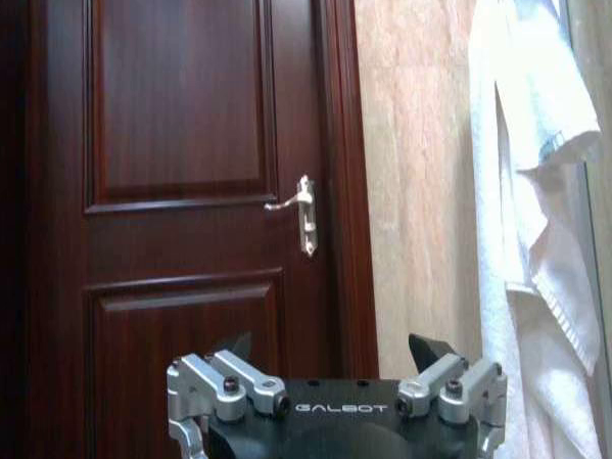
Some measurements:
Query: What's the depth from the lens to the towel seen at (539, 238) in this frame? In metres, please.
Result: Roughly 0.538 metres from the viewpoint.
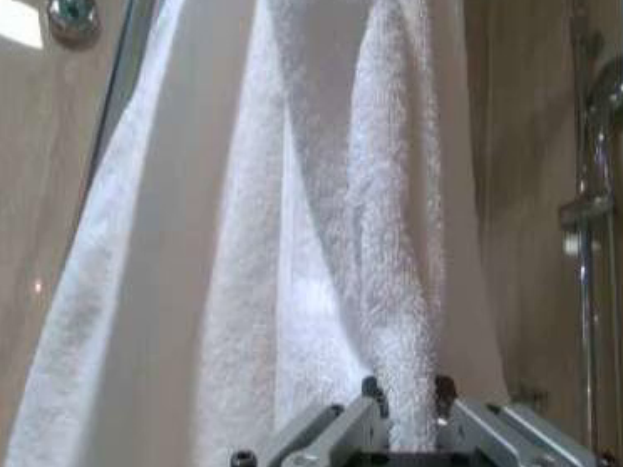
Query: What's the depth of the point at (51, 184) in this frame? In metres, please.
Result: Roughly 1.014 metres from the viewpoint.
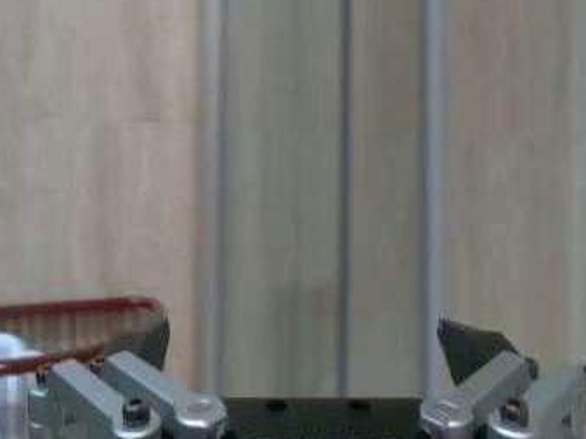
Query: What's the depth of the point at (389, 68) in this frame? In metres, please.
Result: Roughly 0.506 metres from the viewpoint.
